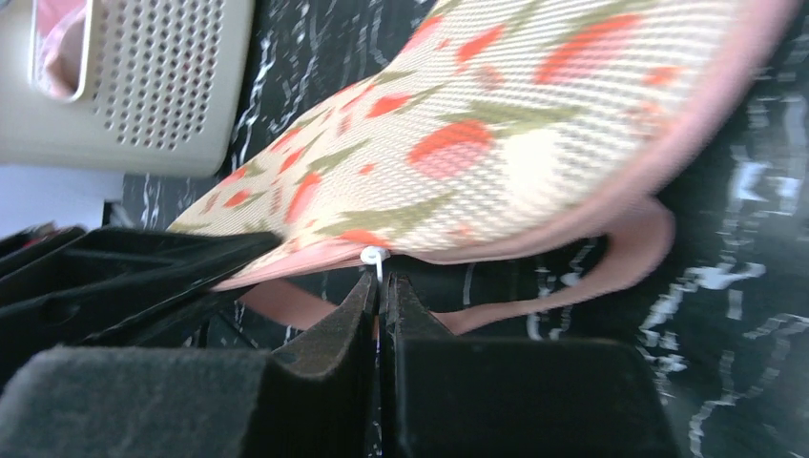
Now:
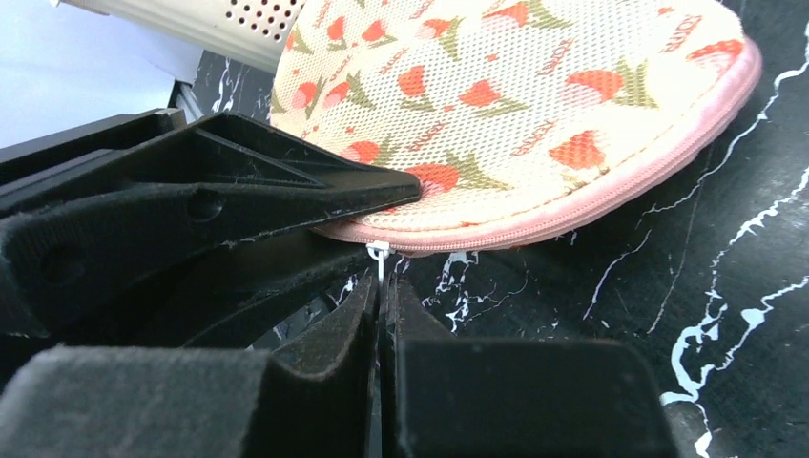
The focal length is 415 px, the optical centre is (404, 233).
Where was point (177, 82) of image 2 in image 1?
[107, 203]
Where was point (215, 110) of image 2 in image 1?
[144, 219]
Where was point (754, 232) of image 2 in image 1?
hidden
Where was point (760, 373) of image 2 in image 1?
[587, 320]
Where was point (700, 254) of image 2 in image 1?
hidden
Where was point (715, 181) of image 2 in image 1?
hidden
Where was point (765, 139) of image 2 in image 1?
hidden
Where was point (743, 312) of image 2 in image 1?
[564, 275]
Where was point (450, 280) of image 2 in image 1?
hidden
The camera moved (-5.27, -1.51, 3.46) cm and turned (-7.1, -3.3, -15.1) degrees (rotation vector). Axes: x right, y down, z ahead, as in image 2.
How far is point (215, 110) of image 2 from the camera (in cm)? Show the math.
Match in image 1: (144, 219)
Lens distortion: small
Corrected for the turn = (144, 219) rotated by (7.1, 3.3, 15.1) degrees = (190, 105)
Parallax in x = 190 - 215 = -25 px
Pixels from centre = 190 - 404 = -214 px
Depth = (focal length · move right - pixels from centre · move ahead) / parallax = (415 · (-5.27) - (-214) · 3.46) / (-25) = (-2187.05 - (-740.44)) / (-25) = -1446.61 / (-25) = 57.9 cm
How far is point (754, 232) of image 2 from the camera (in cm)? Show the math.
Match in image 1: hidden, so can't triangulate
Depth by eye ≈ 16.6 cm
